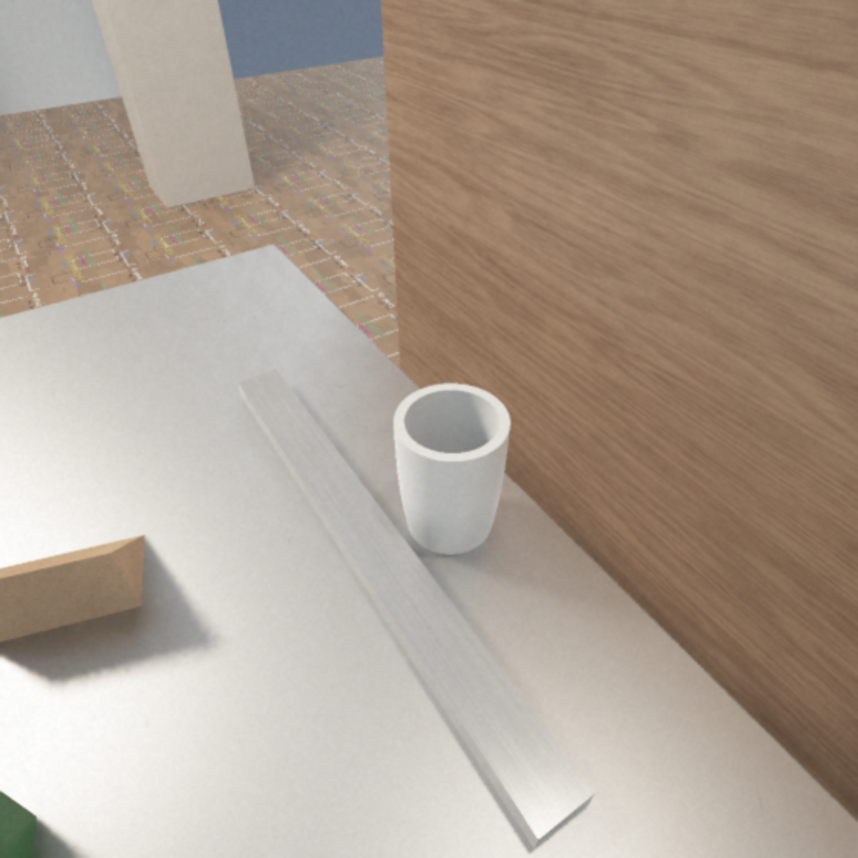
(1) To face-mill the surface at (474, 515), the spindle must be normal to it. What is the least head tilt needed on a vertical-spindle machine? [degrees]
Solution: 86
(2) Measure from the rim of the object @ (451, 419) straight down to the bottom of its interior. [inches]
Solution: 2.4
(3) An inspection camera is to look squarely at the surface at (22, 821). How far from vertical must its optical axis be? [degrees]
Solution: 90
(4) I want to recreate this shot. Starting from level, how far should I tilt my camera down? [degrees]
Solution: 43
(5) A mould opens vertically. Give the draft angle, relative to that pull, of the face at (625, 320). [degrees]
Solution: 0
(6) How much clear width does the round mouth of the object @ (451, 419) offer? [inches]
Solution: 1.6
